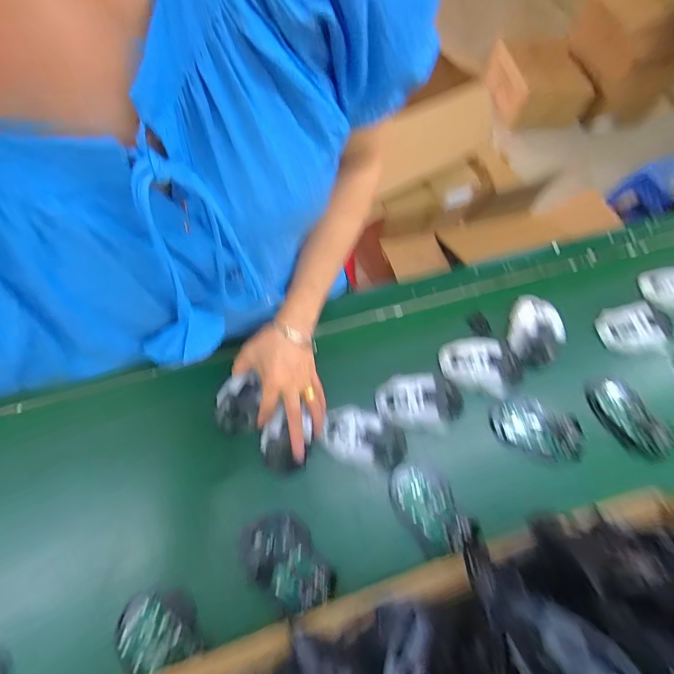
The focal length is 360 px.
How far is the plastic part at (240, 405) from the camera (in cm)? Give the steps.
Opposite edges: (238, 374), (237, 432)
Physical size ≈ 7.6 cm
Size in pixels = √((238 - 237)² + (432 - 374)²) = 58 px
Distance = focal length · physical size / size in pixels = 360 · 7.6 / 58 = 47.2 cm
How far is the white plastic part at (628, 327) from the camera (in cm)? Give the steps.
Opposite edges: (594, 326), (671, 326)
Physical size ≈ 11.8 cm
Size in pixels = 671 - 594 = 77 px
Distance = focal length · physical size / size in pixels = 360 · 11.8 / 77 = 55.2 cm
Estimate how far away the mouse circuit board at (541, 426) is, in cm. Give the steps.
Opposite edges: (489, 411), (582, 446)
Physical size ≈ 13.5 cm
Size in pixels = √((582 - 489)² + (446 - 411)²) = 99 px
Distance = focal length · physical size / size in pixels = 360 · 13.5 / 99 = 49.1 cm
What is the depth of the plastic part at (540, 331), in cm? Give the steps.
Opposite edges: (536, 296), (536, 367)
Physical size ≈ 10.9 cm
Size in pixels = 367 - 296 = 71 px
Distance = focal length · physical size / size in pixels = 360 · 10.9 / 71 = 55.3 cm
